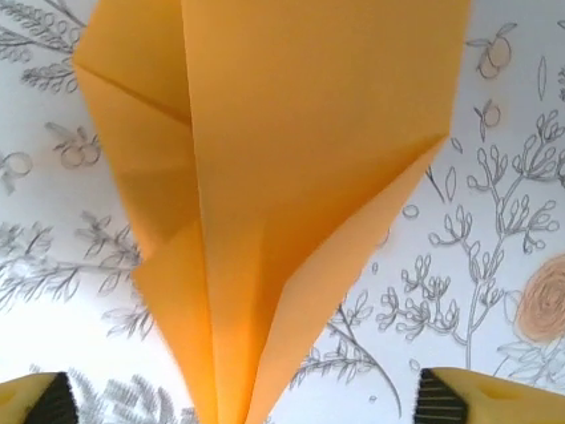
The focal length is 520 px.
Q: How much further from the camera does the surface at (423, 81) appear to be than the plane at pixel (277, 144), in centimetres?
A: about 3 centimetres
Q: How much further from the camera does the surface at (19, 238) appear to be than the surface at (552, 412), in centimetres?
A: about 5 centimetres
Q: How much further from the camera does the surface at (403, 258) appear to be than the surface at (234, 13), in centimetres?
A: about 7 centimetres
